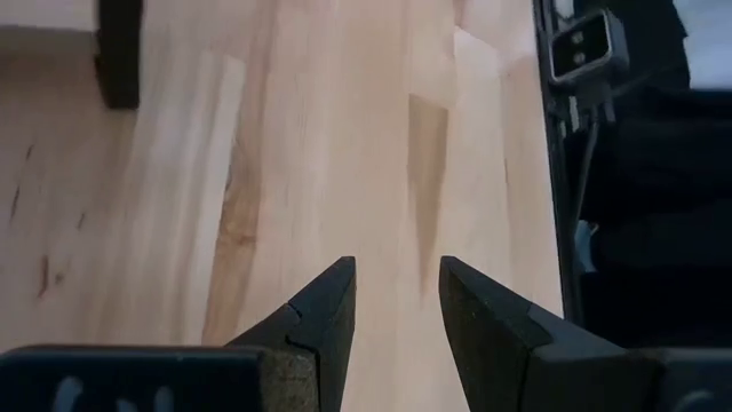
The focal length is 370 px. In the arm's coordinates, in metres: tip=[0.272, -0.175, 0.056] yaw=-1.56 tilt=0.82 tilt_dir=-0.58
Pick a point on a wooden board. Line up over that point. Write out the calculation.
Wooden board: pixel (382, 164)
Spot straight below the gripper: (314, 291)
Gap right in the picture ≈ 0.036 m
Gap up in the picture ≈ 0.069 m
Picture right, in the arm's axes = (cos(yaw), sin(yaw)) = (cos(-1.56), sin(-1.56)) = (0.011, -1.000)
Picture up, in the arm's axes = (-sin(yaw), cos(yaw)) = (1.000, 0.011)
Move = gap right · picture right + gap up · picture up = 0.036 · (0.011, -1.000) + 0.069 · (1.000, 0.011) = (0.069, -0.035) m
Goal = tip + move = (0.272, -0.175) + (0.069, -0.035) = (0.341, -0.210) m
Distance to move = √(0.069² + (-0.035)²) = 0.077 m
Lined up to begin with (within 0.02 m)? 0.077 ≥ 0.02, so no
